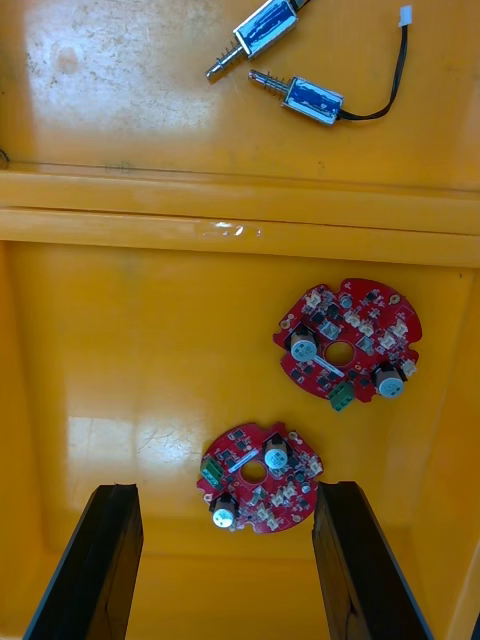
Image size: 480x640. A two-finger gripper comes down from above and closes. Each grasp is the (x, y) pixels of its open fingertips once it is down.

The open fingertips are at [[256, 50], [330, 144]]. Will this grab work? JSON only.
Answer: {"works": false, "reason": "blocked"}

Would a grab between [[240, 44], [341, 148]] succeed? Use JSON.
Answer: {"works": false, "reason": "blocked"}

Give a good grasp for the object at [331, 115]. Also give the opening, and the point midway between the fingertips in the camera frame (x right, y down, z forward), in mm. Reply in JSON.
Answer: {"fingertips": [[279, 129], [306, 60]], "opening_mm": 37, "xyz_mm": [35, -119, 217]}

